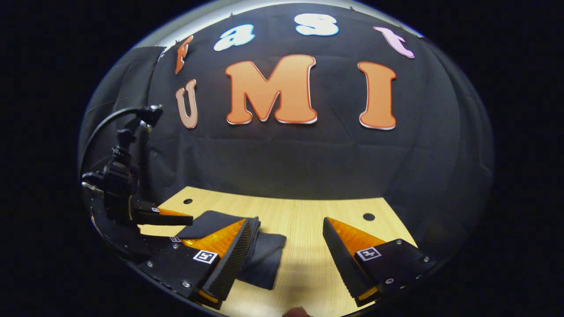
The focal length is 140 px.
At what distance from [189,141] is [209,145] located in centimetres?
16.1

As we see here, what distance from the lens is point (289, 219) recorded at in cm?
48.3

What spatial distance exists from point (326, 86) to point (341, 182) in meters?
0.42

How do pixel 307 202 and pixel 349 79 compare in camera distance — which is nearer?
pixel 349 79

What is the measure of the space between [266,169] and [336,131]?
321 millimetres

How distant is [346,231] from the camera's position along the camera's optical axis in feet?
0.35

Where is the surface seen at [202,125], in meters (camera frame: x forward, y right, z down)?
(0.556, -0.375, -0.194)

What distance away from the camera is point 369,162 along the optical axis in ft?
1.57

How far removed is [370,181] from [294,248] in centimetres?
43.0

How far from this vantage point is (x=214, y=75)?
44.3 cm

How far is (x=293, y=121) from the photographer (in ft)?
1.53

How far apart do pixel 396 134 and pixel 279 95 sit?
475mm

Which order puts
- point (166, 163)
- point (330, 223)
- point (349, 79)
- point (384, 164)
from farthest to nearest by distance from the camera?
point (166, 163) > point (384, 164) > point (349, 79) > point (330, 223)

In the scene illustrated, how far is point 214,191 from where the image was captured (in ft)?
2.29

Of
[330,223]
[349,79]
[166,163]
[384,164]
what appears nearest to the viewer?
[330,223]

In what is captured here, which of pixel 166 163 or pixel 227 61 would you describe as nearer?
pixel 227 61

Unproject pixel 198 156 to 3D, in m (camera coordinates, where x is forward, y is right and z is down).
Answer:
(0.643, -0.448, -0.033)

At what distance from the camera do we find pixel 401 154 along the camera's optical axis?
0.43m

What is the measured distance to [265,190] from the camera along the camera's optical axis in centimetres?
62.3

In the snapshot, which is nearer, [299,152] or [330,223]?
[330,223]

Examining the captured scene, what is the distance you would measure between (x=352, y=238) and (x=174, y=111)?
0.93 m

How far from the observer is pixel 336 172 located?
521mm

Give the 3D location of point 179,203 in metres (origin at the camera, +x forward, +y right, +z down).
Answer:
(0.564, -0.547, 0.246)
